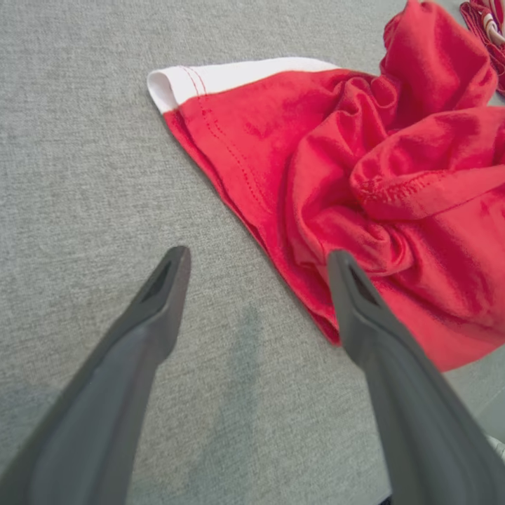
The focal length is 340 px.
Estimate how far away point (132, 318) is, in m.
0.075
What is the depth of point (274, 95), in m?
0.170
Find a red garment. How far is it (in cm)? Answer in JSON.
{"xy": [371, 165], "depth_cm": 14.6}
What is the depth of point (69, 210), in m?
0.126
